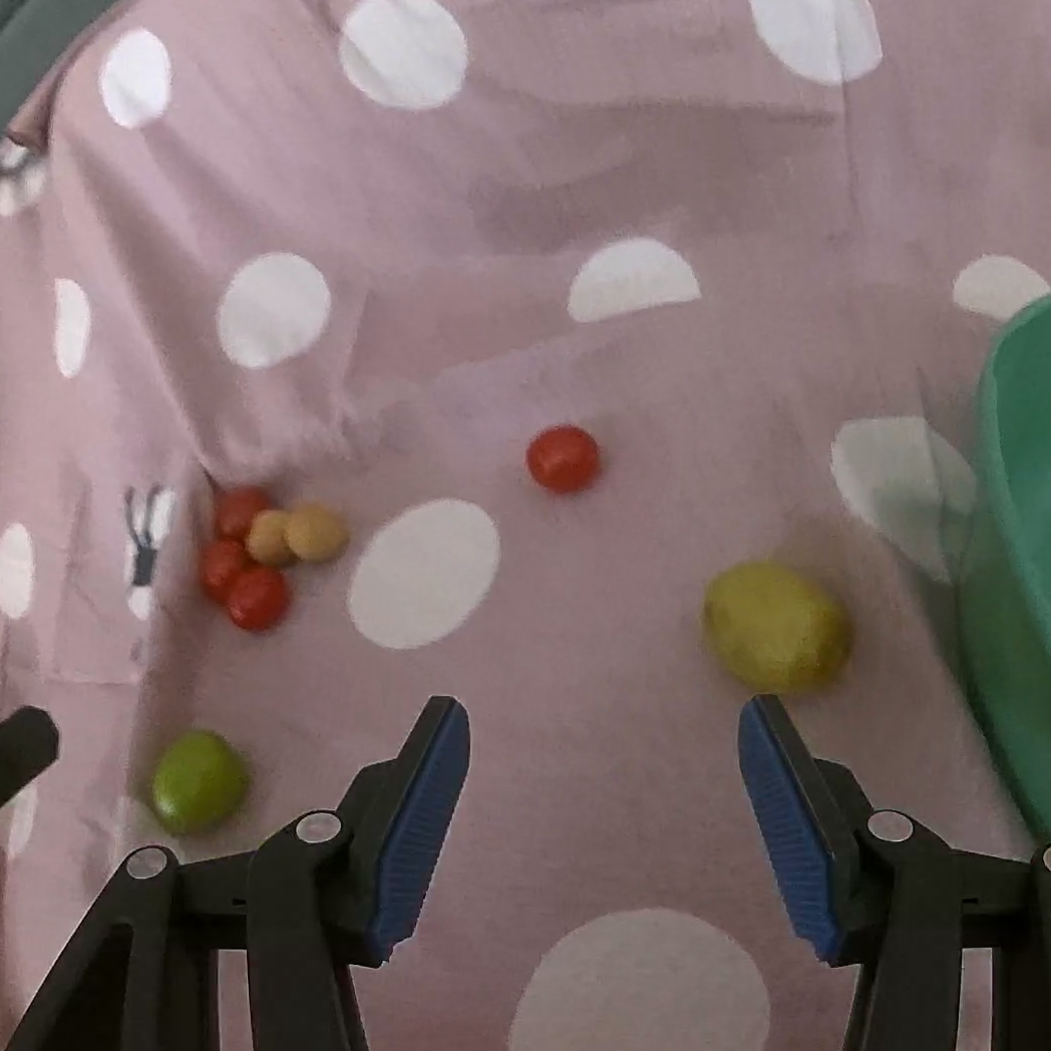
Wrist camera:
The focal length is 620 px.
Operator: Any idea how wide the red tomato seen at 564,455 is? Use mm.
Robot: 28mm
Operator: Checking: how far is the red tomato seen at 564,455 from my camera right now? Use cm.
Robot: 23.5cm
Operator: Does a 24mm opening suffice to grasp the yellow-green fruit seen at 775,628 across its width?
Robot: no
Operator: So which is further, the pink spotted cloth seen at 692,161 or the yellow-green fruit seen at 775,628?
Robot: the pink spotted cloth
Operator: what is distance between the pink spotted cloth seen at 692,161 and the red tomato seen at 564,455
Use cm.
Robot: 16.8cm
